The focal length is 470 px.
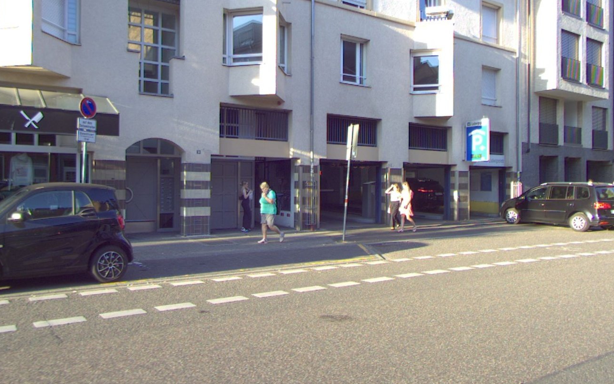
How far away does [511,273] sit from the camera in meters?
8.42

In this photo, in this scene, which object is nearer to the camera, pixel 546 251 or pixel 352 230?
pixel 546 251

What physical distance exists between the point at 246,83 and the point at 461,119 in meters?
10.7

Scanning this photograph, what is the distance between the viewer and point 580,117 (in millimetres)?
26458

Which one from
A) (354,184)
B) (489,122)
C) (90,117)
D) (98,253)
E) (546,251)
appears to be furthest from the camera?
(354,184)

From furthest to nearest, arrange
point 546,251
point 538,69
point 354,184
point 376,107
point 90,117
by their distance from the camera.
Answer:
point 354,184 → point 538,69 → point 376,107 → point 546,251 → point 90,117

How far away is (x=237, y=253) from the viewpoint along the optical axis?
10102 millimetres

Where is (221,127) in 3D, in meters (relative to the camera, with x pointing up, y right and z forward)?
(2.02, -2.83, 15.09)

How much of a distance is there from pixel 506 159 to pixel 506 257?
525 inches

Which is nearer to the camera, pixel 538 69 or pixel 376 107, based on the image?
pixel 376 107

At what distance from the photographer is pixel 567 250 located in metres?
11.4

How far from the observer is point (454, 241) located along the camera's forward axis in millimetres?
13082

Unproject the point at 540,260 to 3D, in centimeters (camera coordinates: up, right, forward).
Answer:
(-129, 460, 989)

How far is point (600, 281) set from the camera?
303 inches

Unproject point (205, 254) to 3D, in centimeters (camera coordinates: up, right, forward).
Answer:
(-129, -222, 999)

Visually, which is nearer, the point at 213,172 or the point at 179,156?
the point at 179,156

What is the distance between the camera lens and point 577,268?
29.2 feet

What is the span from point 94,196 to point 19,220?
1.17 m

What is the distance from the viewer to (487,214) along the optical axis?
2162 centimetres

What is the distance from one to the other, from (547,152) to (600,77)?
15.1 feet

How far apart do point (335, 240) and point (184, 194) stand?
4.39m

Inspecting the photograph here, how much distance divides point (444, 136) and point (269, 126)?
7.67 metres

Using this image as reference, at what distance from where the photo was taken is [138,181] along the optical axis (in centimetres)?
1365
